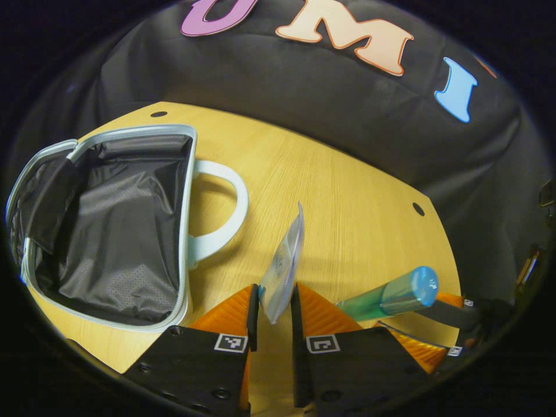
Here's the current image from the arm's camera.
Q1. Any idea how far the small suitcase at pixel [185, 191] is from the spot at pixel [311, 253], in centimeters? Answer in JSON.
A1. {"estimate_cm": 17.8}

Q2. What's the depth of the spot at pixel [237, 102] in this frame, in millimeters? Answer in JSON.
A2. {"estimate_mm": 470}

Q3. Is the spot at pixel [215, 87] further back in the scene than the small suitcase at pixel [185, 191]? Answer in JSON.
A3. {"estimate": true}

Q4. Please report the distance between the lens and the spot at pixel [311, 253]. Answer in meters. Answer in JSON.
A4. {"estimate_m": 0.240}

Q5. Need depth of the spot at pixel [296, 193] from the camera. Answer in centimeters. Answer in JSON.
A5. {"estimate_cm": 31.9}

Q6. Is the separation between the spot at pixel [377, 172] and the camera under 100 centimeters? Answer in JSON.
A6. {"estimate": true}

